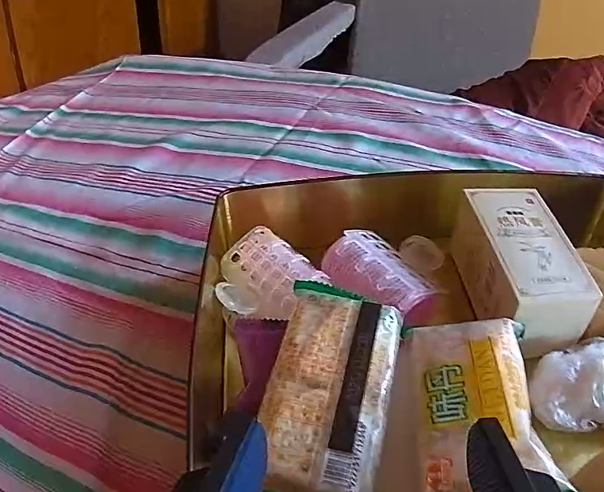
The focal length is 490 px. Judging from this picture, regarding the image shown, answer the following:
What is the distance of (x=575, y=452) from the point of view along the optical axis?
19.8 centimetres

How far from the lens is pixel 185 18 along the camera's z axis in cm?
118.0

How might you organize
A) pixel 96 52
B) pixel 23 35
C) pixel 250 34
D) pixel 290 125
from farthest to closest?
1. pixel 250 34
2. pixel 96 52
3. pixel 23 35
4. pixel 290 125

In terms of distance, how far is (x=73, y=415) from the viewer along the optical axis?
0.232m

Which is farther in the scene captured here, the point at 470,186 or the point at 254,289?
the point at 470,186

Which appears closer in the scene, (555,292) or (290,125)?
(555,292)

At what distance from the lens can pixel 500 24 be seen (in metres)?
0.868

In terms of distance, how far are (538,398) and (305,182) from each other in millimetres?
182

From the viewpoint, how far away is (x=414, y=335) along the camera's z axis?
222 millimetres

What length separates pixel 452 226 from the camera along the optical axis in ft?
1.054

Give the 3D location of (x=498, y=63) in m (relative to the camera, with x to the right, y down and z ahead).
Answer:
(0.393, -0.391, 0.907)

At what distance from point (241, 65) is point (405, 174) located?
394 mm

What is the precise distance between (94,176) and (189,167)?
3.71 inches

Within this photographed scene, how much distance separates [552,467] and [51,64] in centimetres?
100.8

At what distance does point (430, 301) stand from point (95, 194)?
30.1 cm

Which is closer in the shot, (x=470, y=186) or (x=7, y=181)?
(x=470, y=186)

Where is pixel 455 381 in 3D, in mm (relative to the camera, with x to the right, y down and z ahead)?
(61, 54, 184)

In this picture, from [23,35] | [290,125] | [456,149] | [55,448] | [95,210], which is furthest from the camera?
[23,35]

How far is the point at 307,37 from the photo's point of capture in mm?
770

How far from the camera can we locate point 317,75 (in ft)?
1.887

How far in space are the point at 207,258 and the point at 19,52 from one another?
781mm

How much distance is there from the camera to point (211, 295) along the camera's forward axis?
0.793ft

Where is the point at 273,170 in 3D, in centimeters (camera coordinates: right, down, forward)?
(-2.4, -6.4, 40.7)
